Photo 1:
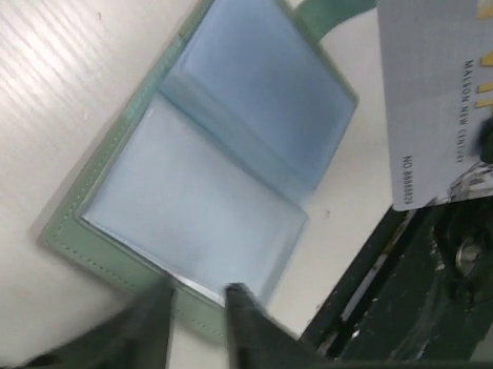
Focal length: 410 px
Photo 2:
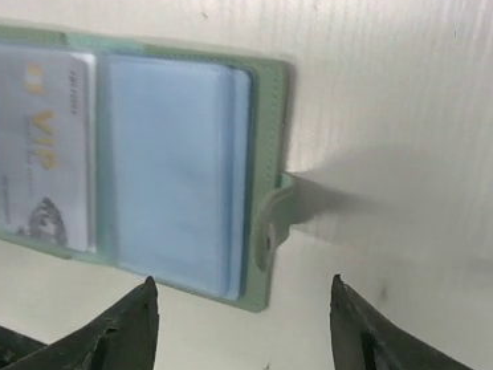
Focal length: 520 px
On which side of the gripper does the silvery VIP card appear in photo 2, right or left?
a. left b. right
a
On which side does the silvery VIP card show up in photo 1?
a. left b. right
b
